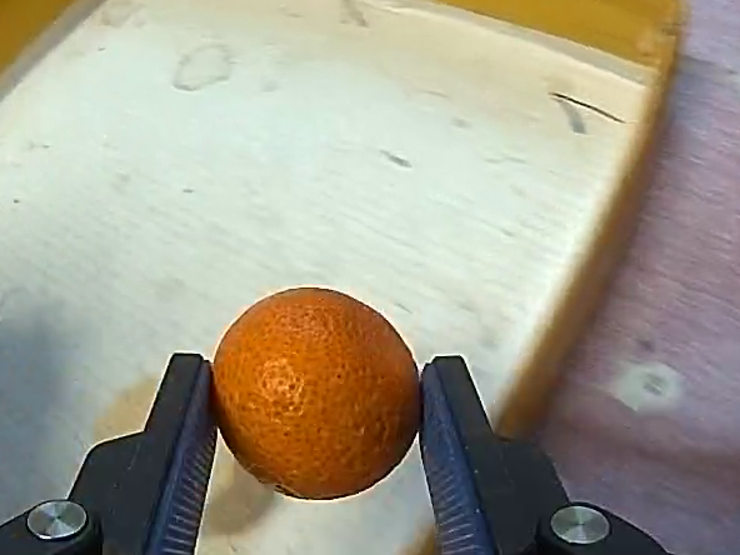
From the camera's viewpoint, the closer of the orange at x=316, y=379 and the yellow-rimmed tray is the orange.
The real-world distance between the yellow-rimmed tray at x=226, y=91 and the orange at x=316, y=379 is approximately 7.0 inches.
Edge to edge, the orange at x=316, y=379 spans 1.2 inches.
